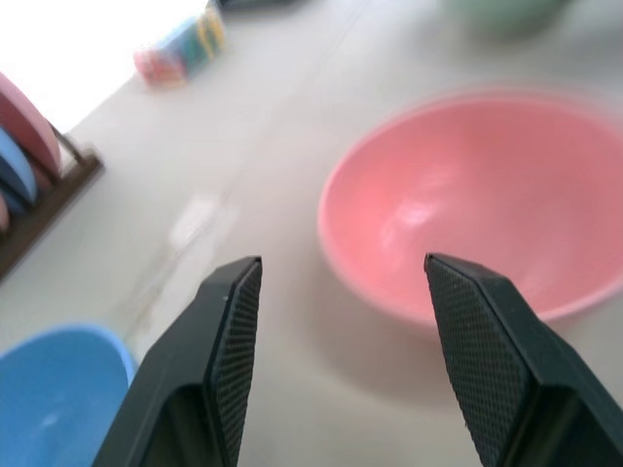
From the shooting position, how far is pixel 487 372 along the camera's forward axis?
0.07m

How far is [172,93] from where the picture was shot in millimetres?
502

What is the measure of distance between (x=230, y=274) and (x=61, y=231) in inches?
15.17

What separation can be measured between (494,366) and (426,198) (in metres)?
0.17

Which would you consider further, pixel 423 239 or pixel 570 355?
pixel 423 239

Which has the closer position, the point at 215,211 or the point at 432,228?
the point at 432,228

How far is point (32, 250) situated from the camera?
384mm

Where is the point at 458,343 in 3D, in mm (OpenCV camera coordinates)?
(31, 23, 82)

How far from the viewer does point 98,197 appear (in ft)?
1.32

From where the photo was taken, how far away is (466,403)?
78 mm

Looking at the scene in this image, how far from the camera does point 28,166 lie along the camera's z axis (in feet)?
1.24

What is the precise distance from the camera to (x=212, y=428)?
61 mm

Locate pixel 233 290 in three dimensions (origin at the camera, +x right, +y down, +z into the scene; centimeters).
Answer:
(-1.5, 1.1, 7.6)

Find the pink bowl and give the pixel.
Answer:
(477, 204)

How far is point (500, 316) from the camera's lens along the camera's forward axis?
0.07 m

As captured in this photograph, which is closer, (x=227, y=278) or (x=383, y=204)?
(x=227, y=278)

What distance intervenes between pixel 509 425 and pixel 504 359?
11 millimetres

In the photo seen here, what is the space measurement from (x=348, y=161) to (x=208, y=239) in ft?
0.43
